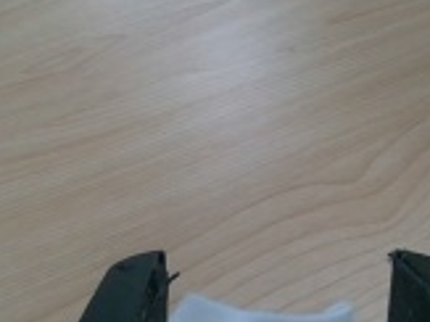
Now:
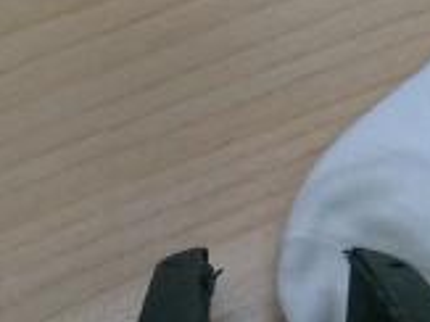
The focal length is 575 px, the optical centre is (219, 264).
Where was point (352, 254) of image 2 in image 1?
on the gripper
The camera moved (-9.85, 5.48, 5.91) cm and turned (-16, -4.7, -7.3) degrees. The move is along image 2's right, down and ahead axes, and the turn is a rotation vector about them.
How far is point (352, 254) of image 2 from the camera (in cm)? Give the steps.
In image 1: it moves with the camera, so can't triangulate
Depth by eye ≈ 9.1 cm
